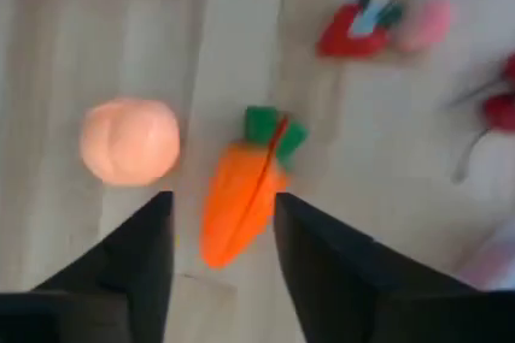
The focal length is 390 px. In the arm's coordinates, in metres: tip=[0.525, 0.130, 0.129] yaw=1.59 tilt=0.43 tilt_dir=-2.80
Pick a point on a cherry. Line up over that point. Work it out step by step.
Cherry: pixel (510, 113)
Going straight down, the gripper lands at: (247, 186)
Gap right in the image ~ 0.149 m
Gap up in the image ~ 0.041 m
Image right, in the arm's axes = (cos(yaw), sin(yaw)) = (cos(1.59), sin(1.59)) = (-0.019, 1.000)
Image up, in the arm's axes = (-sin(yaw), cos(yaw)) = (-1.000, -0.019)
Move = gap right * image right + gap up * image up = 0.149 * (-0.019, 1.000) + 0.041 * (-1.000, -0.019) = (-0.044, 0.148) m
New position = tip + move = (0.525, 0.130) + (-0.044, 0.148) = (0.481, 0.278) m
Length of the move = sqrt((-0.044)**2 + 0.148**2) = 0.154 m
Lined up already (within 0.02 m)? 0.154 >= 0.02, so no
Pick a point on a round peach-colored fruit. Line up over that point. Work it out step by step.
Round peach-colored fruit: pixel (130, 132)
Going straight down, the gripper lands at: (247, 186)
Gap right in the image ~ -0.066 m
Gap up in the image ~ 0.030 m
Image right, in the arm's axes = (cos(yaw), sin(yaw)) = (cos(1.59), sin(1.59)) = (-0.019, 1.000)
Image up, in the arm's axes = (-sin(yaw), cos(yaw)) = (-1.000, -0.019)
Move = gap right * image right + gap up * image up = -0.066 * (-0.019, 1.000) + 0.030 * (-1.000, -0.019) = (-0.029, -0.067) m
New position = tip + move = (0.525, 0.130) + (-0.029, -0.067) = (0.496, 0.063) m
Length of the move = sqrt((-0.029)**2 + (-0.067)**2) = 0.073 m
Lined up already (within 0.02 m)? 0.073 >= 0.02, so no
